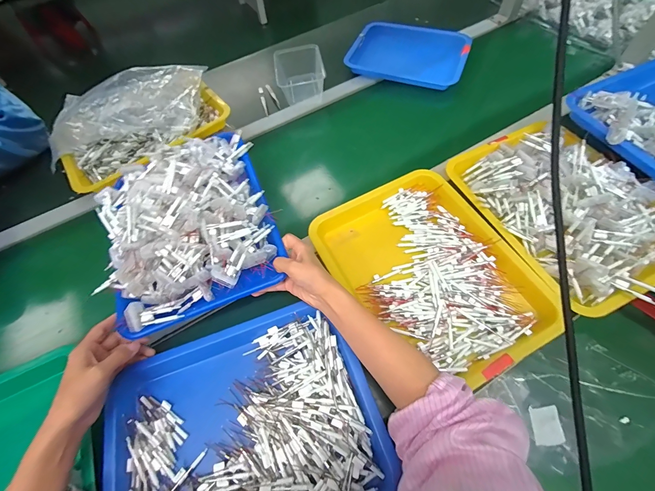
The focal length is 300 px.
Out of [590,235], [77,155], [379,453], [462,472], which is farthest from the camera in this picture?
[77,155]

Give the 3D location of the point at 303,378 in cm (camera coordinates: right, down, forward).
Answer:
(-3.1, 17.4, 39.0)

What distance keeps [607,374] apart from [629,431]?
193mm

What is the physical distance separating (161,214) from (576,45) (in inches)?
41.46

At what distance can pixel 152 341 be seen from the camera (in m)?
0.453

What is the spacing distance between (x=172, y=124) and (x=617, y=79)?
0.852 meters

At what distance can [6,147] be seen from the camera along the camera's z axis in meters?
0.650

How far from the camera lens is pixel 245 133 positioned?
69.6 cm

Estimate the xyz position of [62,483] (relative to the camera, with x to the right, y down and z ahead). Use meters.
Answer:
(-0.289, 0.260, 0.326)

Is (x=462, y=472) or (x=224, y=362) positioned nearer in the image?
(x=462, y=472)

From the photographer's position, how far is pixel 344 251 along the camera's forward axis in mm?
518

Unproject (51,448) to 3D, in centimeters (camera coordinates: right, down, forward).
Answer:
(-29.0, 21.3, 31.3)

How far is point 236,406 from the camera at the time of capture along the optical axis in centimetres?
40.2

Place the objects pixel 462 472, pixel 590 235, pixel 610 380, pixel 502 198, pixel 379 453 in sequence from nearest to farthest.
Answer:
pixel 462 472 → pixel 379 453 → pixel 590 235 → pixel 502 198 → pixel 610 380

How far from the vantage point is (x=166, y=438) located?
1.262ft

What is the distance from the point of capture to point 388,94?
77.8 centimetres

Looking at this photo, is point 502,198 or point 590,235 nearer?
point 590,235

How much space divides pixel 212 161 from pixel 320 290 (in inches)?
11.24

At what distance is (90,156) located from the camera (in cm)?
58.6

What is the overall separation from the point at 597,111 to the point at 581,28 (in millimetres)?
450

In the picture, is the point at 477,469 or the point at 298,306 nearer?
the point at 477,469

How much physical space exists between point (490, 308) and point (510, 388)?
0.602 metres

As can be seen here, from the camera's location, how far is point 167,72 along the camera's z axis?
0.648m
